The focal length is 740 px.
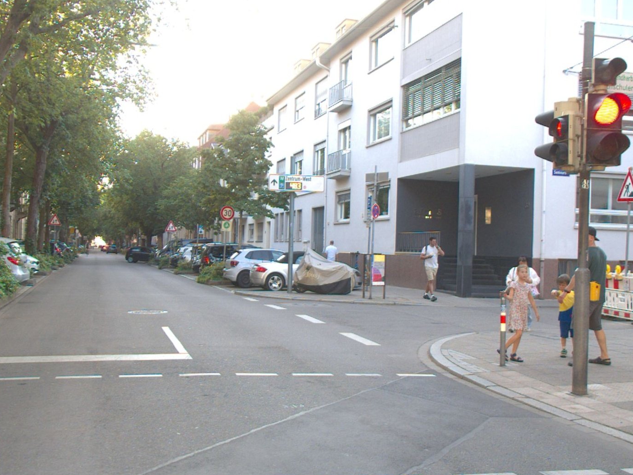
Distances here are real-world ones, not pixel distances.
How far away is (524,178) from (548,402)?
17694mm

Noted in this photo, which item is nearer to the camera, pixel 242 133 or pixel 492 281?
pixel 492 281

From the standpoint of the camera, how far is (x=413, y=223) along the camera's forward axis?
1142 inches

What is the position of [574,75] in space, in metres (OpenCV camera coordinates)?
(8.47, -5.07, 24.83)

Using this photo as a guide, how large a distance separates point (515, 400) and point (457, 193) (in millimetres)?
21989

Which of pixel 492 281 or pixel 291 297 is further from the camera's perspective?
pixel 492 281

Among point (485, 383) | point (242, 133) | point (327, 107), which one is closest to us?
point (485, 383)

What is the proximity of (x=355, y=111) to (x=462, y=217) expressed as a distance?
36.9 feet

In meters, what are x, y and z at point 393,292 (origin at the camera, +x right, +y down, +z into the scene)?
(2.54, 1.73, 24.62)

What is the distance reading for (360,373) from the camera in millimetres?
9121

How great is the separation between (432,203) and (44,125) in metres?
18.4

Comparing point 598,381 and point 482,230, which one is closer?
point 598,381

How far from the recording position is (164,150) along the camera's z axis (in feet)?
210

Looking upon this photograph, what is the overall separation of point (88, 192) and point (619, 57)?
43.8m

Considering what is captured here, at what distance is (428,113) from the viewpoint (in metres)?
27.2

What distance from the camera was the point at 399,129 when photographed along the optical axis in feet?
94.9

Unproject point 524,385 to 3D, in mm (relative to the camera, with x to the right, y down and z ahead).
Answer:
(2416, 1639, 8727)

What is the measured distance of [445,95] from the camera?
84.6 feet

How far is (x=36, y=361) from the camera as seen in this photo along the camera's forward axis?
9.26 metres

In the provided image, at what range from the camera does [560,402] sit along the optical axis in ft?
25.9

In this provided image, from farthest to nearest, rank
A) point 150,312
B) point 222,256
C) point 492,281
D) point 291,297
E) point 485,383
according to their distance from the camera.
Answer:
point 222,256
point 492,281
point 291,297
point 150,312
point 485,383

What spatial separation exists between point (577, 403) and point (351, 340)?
4.71 metres

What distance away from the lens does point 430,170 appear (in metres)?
26.2
